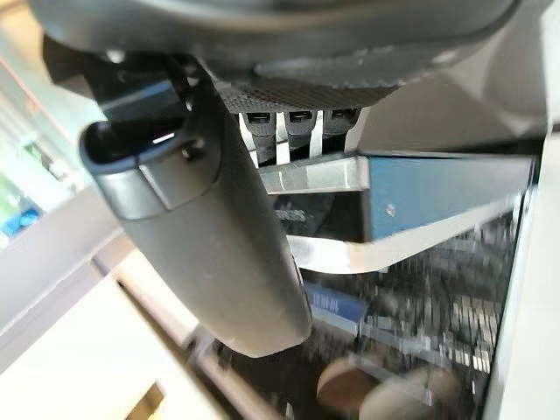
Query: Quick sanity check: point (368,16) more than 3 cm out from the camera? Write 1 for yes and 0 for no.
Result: 1
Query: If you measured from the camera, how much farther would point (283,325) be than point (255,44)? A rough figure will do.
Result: Close to 4 cm.
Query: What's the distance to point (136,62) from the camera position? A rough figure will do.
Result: Close to 5 cm.
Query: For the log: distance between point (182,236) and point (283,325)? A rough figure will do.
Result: The distance is about 5 cm.
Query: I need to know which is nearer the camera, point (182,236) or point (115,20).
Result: Closer: point (115,20)
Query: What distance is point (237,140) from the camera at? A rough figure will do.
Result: About 6 cm from the camera.
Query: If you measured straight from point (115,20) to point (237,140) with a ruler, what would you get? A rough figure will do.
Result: My estimate is 3 cm.
